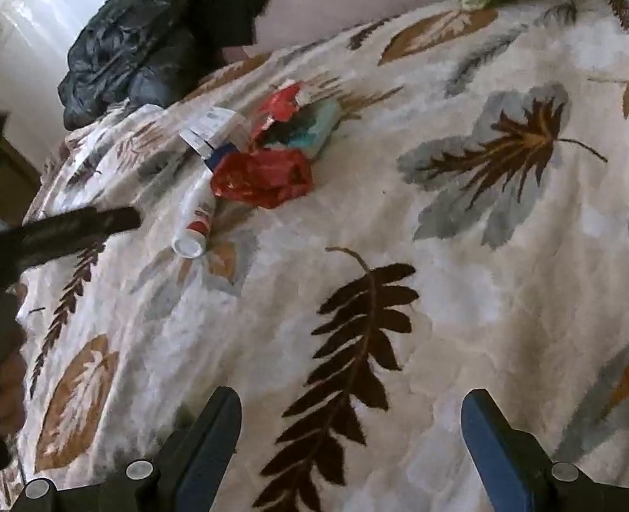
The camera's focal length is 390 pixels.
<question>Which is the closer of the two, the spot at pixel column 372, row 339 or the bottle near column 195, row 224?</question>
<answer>The spot at pixel column 372, row 339, it seems.</answer>
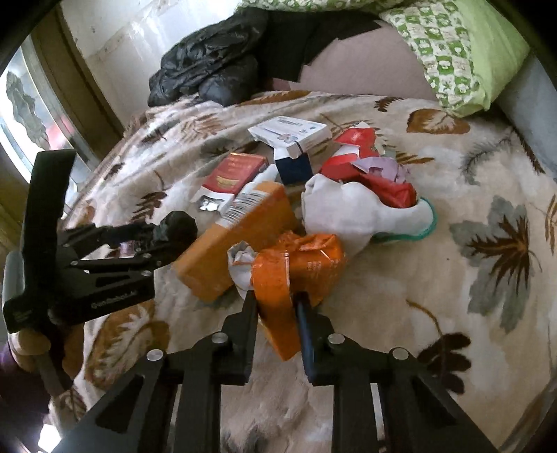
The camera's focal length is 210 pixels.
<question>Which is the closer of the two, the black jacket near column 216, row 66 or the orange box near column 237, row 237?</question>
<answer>The orange box, it seems.</answer>
